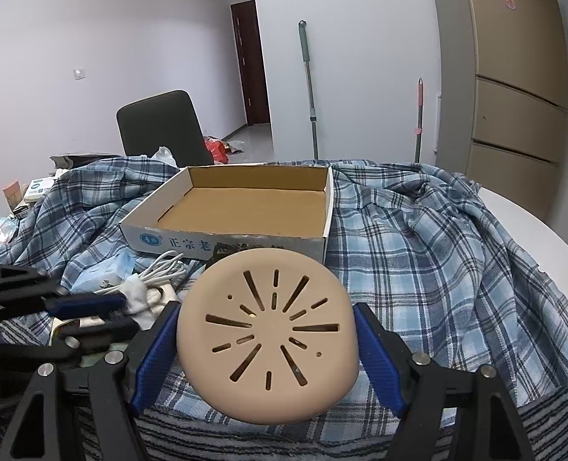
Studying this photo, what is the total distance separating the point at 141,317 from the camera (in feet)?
0.504

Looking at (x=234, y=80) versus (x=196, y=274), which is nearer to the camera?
(x=196, y=274)

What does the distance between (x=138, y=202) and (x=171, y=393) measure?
33.5 cm

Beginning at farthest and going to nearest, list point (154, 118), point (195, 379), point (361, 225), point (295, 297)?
point (154, 118) → point (361, 225) → point (295, 297) → point (195, 379)

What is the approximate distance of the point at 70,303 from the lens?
121mm

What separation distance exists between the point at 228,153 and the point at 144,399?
3123 mm

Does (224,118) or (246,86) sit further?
(246,86)

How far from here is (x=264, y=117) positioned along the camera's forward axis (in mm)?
3933

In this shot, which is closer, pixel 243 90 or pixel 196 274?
pixel 196 274

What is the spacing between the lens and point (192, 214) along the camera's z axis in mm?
359

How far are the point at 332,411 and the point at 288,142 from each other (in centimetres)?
142.5

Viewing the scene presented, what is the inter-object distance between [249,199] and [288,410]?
1.081ft

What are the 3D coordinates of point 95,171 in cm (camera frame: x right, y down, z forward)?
(-32.9, -10.7, 36.2)

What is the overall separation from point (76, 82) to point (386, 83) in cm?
196.3

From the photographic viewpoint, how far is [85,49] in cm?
110.5

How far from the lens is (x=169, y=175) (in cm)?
42.3

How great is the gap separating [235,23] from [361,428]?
4536 millimetres

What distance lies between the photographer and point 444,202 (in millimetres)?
256

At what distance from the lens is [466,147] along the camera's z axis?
0.816 metres

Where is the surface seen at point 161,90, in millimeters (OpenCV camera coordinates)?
(-1153, -1372, 2054)

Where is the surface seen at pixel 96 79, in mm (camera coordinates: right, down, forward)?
(-1358, -1146, 1310)

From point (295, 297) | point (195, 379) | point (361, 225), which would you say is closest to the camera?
point (195, 379)

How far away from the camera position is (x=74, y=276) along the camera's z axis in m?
0.247
